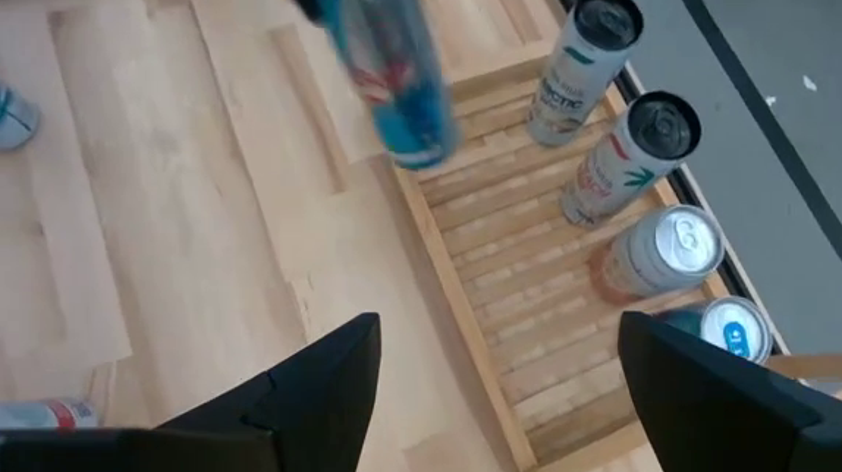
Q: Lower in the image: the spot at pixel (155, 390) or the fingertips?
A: The spot at pixel (155, 390).
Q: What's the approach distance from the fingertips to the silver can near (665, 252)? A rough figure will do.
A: ~229 mm.
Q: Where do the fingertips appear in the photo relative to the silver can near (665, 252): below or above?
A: Below.
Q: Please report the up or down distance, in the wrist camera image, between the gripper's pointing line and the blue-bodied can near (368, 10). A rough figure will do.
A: Up: 83 mm.
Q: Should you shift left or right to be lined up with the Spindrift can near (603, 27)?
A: Right.
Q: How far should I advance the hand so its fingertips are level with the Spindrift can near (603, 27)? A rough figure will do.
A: ~297 mm.
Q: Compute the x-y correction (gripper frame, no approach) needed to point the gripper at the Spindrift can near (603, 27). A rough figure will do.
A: Right: 96 mm and up: 86 mm.
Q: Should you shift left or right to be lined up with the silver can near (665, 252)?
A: Right.
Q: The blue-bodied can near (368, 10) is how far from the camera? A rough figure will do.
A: ~233 mm.
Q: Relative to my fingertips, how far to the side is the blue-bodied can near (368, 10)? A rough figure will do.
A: Left: 56 mm.
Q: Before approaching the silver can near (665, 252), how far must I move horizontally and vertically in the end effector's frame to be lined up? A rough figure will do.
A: Right: 138 mm and down: 70 mm.
